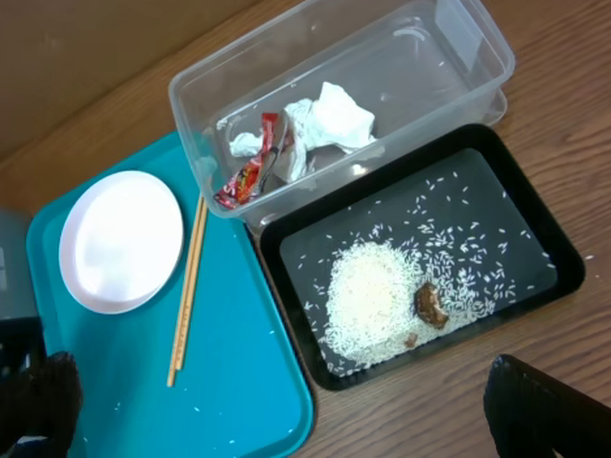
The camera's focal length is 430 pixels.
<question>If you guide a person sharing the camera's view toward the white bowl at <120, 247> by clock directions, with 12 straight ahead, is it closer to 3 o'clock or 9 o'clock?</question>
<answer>9 o'clock</answer>
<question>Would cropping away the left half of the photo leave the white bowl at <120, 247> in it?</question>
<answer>No</answer>
